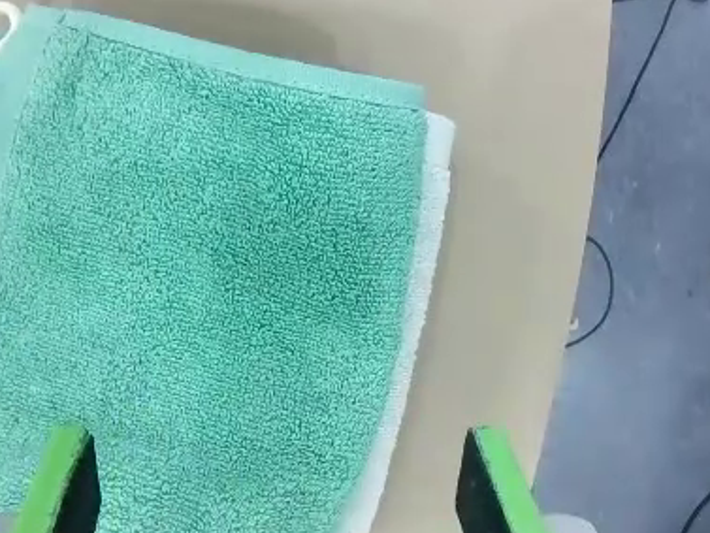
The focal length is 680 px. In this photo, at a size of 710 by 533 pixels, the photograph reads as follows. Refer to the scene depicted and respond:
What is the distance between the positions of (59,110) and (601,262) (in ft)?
3.659

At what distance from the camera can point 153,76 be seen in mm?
212

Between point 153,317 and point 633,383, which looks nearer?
point 153,317

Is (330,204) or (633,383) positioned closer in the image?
(330,204)

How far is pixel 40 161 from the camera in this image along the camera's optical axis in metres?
0.206

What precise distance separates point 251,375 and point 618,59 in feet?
3.660

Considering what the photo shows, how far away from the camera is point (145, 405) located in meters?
0.222

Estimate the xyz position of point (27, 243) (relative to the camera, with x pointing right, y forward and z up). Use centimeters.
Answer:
(-10.8, 20.8, 0.7)

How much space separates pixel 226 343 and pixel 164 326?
0.071 ft

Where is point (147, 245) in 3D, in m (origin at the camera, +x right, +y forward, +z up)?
(-0.068, 0.219, 0.007)

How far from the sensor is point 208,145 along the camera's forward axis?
217 millimetres

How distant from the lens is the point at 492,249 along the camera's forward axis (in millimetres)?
265

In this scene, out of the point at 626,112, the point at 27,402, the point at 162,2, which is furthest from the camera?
the point at 626,112

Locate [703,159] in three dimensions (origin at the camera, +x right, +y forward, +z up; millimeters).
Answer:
(660, 1163, 195)

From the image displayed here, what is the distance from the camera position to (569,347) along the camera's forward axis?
119.8cm

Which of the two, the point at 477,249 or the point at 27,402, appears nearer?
the point at 27,402

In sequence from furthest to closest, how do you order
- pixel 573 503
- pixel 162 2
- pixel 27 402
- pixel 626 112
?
pixel 573 503 → pixel 626 112 → pixel 162 2 → pixel 27 402

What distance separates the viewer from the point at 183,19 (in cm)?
24.6

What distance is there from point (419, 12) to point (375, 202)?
8.4 cm

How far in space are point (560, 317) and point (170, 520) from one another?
0.169m

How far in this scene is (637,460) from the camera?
1240mm

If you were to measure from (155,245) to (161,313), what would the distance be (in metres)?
0.023

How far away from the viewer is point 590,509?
124.9 centimetres
